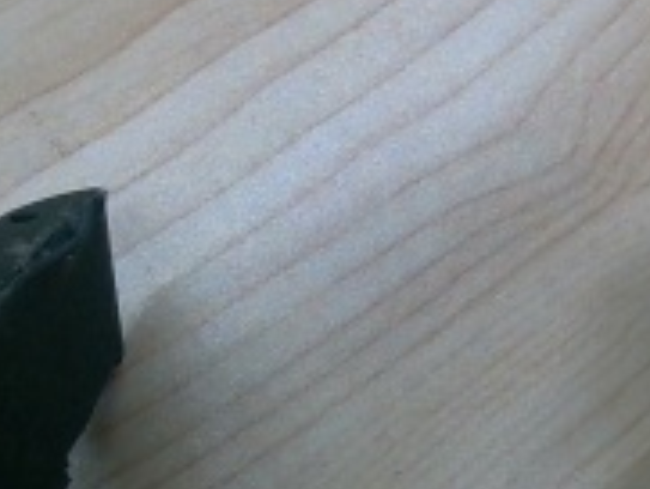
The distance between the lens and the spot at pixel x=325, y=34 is 12 cm.
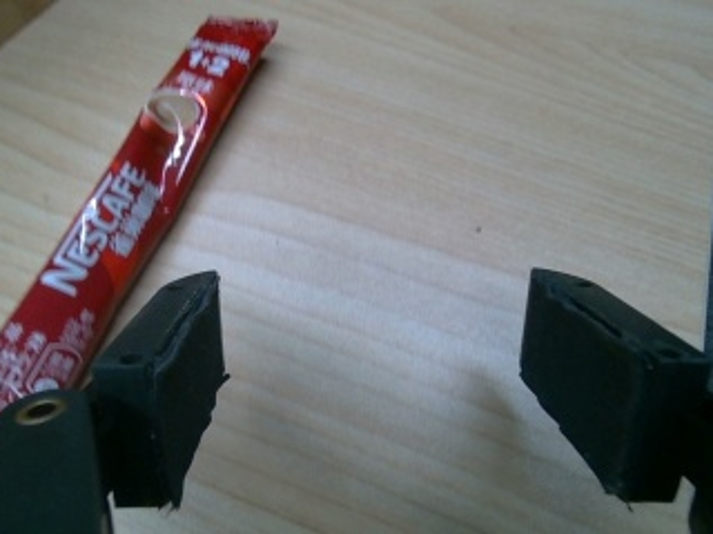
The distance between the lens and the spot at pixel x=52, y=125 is 16 cm.
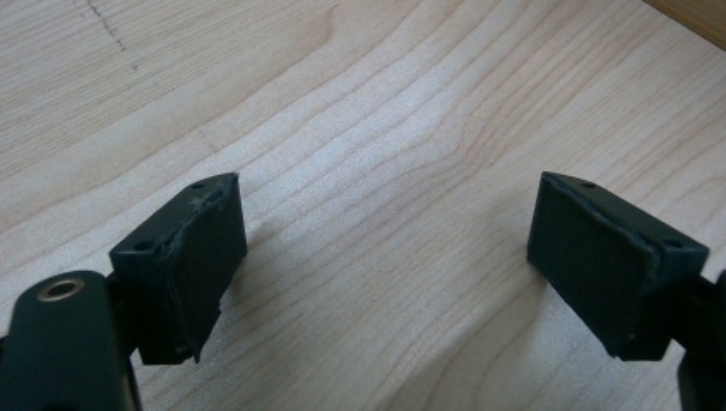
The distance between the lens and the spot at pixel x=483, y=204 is 11 cm.
